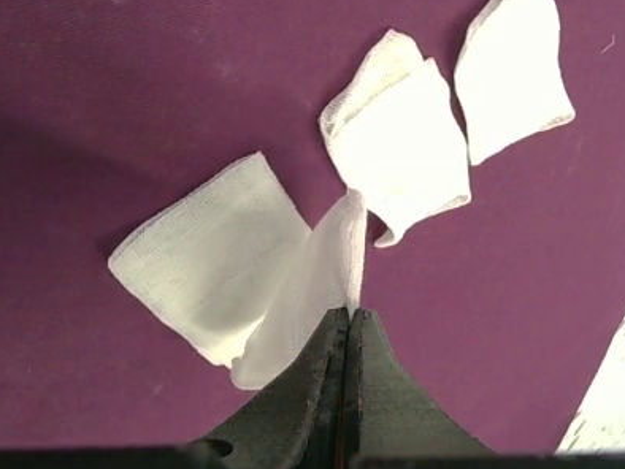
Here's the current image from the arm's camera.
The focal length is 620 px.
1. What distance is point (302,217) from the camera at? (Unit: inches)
7.6 inches
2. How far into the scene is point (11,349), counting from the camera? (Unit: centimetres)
15.9 centimetres
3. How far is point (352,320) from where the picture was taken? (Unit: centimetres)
13.3 centimetres
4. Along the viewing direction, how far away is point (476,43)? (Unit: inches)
7.5 inches
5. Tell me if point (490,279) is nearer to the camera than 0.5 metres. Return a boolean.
true
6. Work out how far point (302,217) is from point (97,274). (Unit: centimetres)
6.1 centimetres
